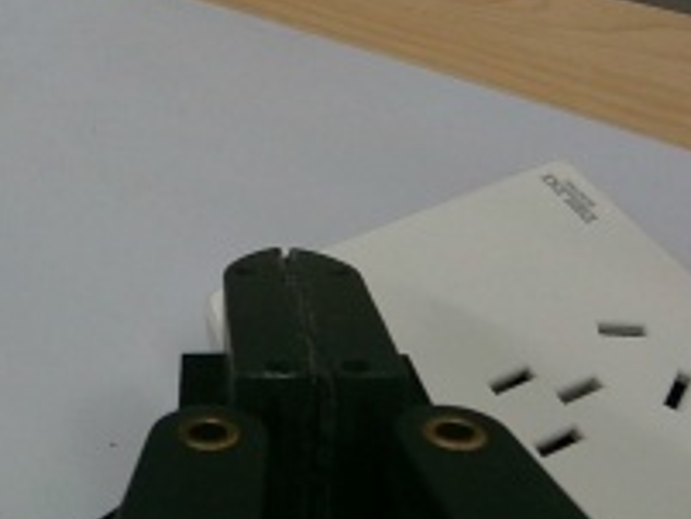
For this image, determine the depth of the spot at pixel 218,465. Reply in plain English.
Roughly 6.8 centimetres from the viewpoint.
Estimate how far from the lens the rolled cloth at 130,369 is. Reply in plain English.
I'd need a view that shows the rolled cloth, and this one doesn't.
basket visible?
Nope.
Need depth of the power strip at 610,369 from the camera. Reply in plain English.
Approximately 13.6 centimetres.
